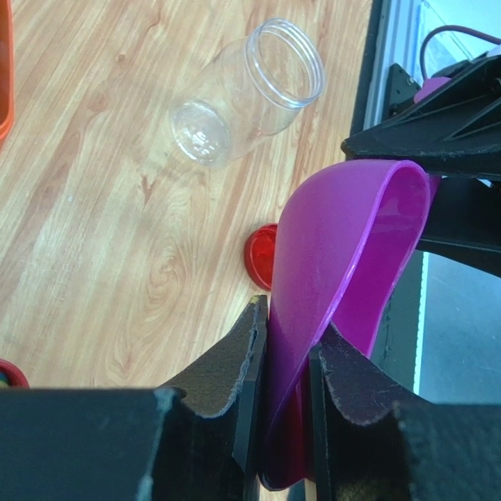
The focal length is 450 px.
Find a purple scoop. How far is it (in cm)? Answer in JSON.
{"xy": [354, 214], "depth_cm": 11.6}
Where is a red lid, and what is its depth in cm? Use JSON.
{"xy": [261, 241], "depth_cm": 42.0}
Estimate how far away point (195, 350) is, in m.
0.362
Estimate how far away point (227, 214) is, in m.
0.410
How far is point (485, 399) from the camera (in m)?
0.616
